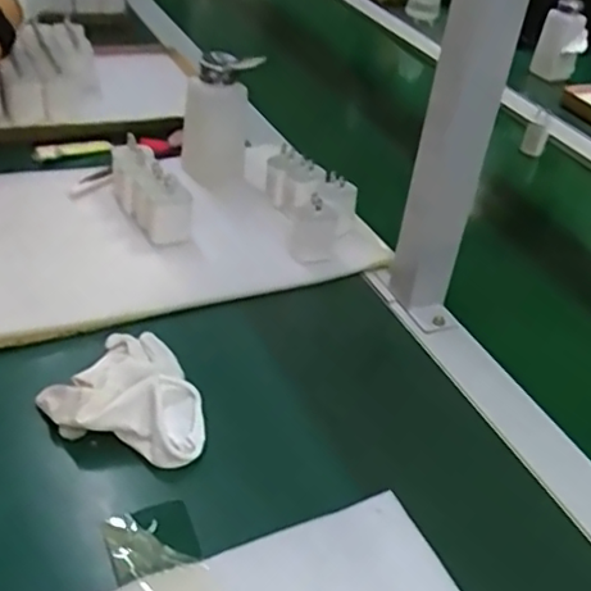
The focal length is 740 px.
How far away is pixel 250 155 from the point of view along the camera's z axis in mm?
830

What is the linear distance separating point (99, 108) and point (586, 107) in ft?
2.354

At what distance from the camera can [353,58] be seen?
1938 mm

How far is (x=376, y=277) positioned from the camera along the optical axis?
718 millimetres

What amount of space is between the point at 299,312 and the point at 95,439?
248 mm

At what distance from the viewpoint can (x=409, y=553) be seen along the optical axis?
1.529 ft

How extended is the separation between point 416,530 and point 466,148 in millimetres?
305

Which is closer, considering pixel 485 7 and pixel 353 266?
pixel 485 7

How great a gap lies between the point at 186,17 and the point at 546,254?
101.9cm

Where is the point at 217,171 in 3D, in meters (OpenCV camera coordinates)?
(-0.086, -0.137, 0.823)

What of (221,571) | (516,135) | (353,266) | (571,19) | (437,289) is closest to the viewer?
(221,571)

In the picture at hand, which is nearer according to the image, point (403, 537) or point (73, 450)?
point (403, 537)

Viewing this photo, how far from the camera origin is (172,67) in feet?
3.664

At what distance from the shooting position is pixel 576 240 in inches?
43.91

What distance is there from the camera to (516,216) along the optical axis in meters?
1.120

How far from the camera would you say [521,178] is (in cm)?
107.9

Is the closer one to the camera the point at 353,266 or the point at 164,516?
the point at 164,516

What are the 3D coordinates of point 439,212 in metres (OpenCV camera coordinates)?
(0.124, -0.072, 0.636)

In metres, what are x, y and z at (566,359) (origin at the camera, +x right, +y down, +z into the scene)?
(0.348, 0.082, 0.936)

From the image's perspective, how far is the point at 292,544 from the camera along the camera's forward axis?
0.459m

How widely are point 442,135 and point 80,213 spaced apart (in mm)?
358

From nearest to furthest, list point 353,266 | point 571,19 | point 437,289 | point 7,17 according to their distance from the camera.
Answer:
point 437,289
point 353,266
point 7,17
point 571,19

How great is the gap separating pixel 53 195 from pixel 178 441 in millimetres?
358
